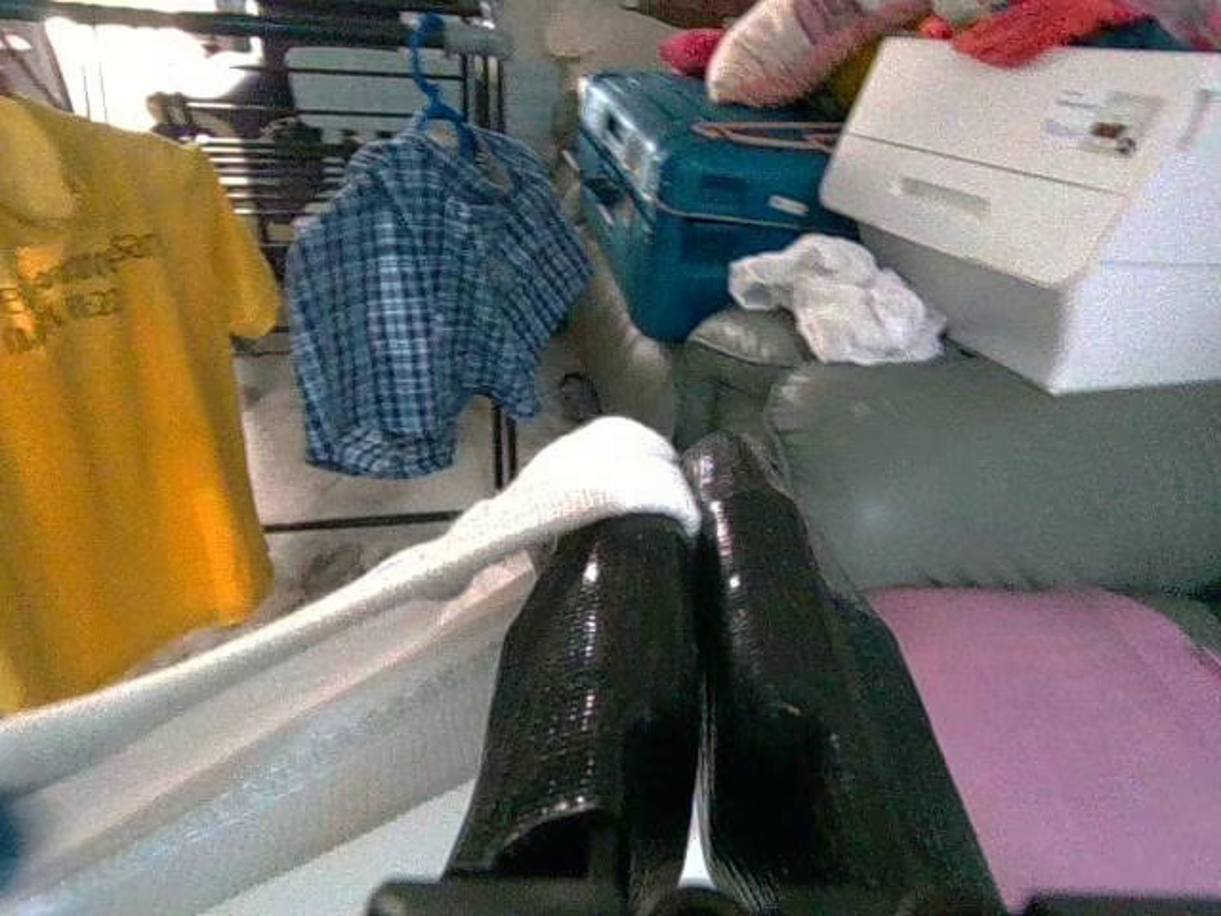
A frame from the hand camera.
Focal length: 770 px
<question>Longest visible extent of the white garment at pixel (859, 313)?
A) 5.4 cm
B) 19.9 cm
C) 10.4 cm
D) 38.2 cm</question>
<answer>B</answer>
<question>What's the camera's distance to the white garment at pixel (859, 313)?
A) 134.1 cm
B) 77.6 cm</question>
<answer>B</answer>
